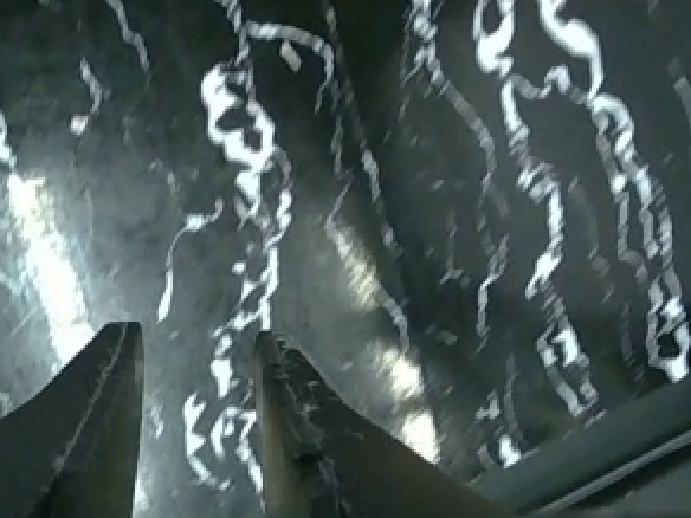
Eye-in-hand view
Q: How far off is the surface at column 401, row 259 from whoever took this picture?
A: 0.397 metres
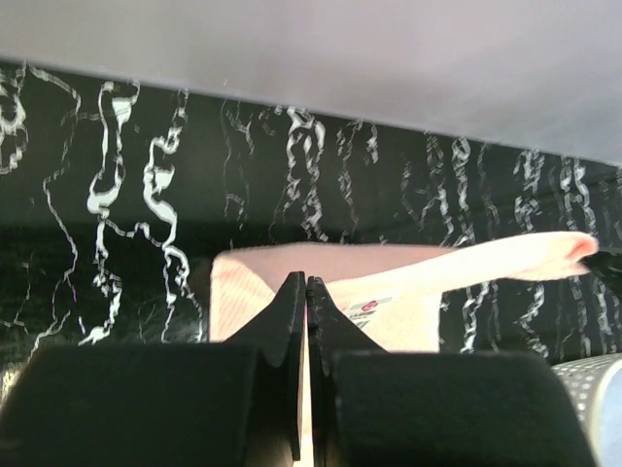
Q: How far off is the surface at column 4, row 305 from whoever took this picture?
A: 0.254 metres
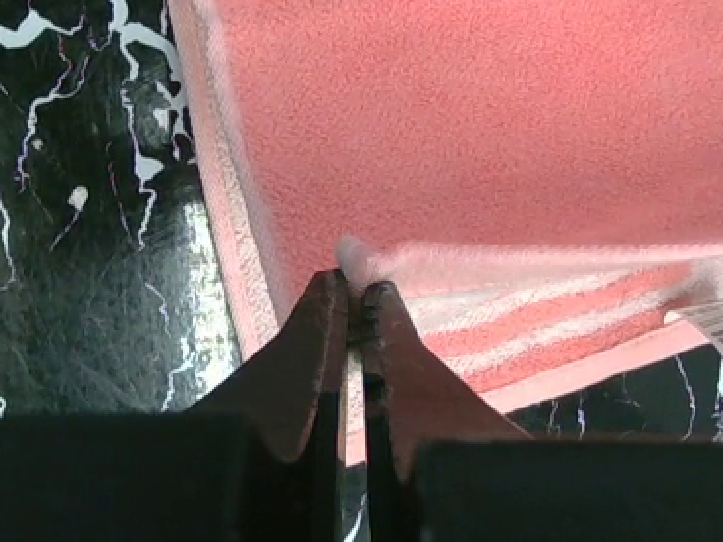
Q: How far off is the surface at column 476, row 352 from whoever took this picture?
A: 0.279 metres
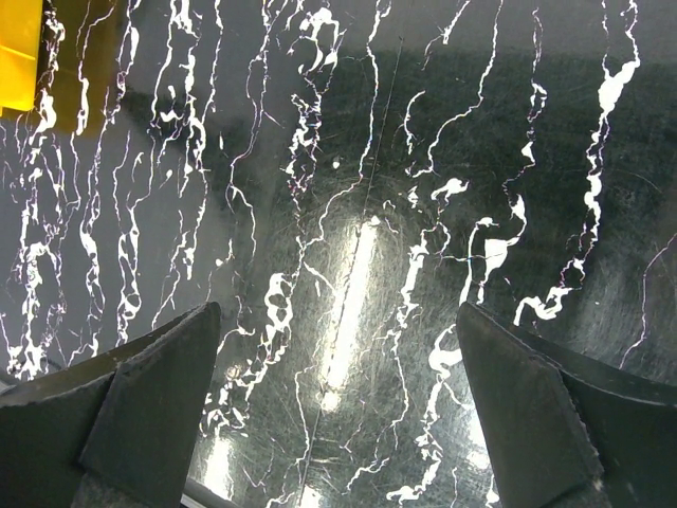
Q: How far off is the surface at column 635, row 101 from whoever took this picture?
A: 0.220 metres
